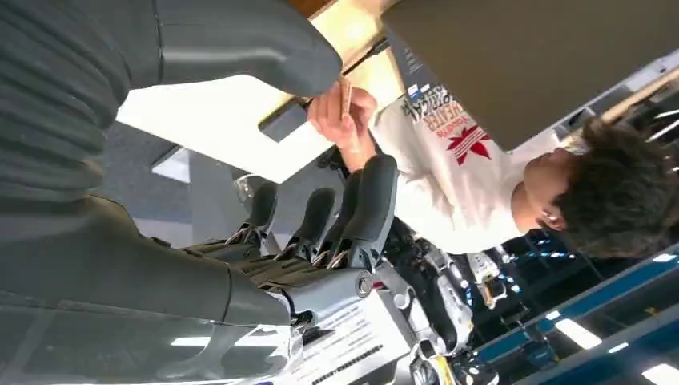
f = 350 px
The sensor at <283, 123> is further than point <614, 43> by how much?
approximately 8.7 inches
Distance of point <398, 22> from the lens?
approximately 15.7 inches
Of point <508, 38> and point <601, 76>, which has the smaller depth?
point <601, 76>
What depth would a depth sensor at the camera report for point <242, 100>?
approximately 17.5 inches
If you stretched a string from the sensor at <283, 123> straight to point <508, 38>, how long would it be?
approximately 11.8 inches
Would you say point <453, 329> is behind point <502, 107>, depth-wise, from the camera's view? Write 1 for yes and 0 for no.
1
